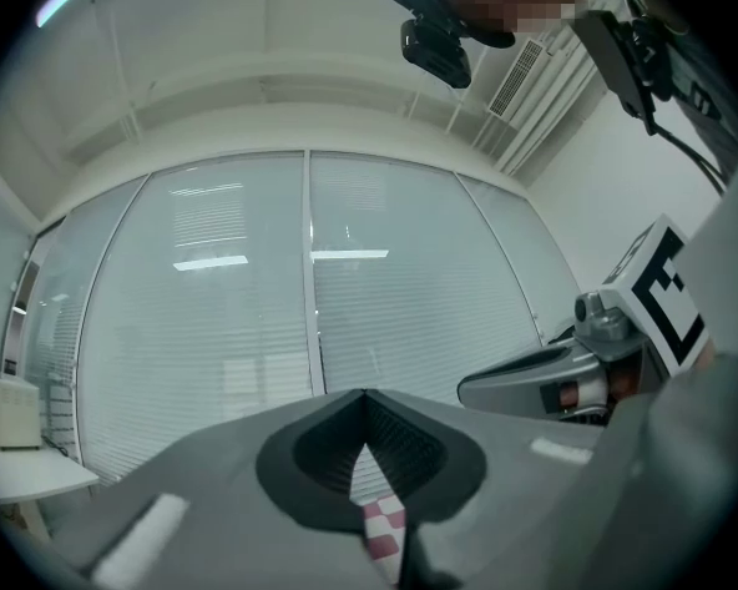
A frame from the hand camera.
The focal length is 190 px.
What's the camera's distance to point column 365, row 124? I'd estimate 49 inches.
I need to know: is point column 519, row 291 over 19 inches from the camera? yes
Between point column 441, row 147 and point column 441, row 347, what's closest to the camera? Point column 441, row 347 is nearer the lens.
What's the as-the-crow-flies distance from point column 485, row 211 to point column 390, row 361? Somewhere around 45 inches.
What depth would a depth sensor at the camera report for point column 390, row 361? 22 inches.
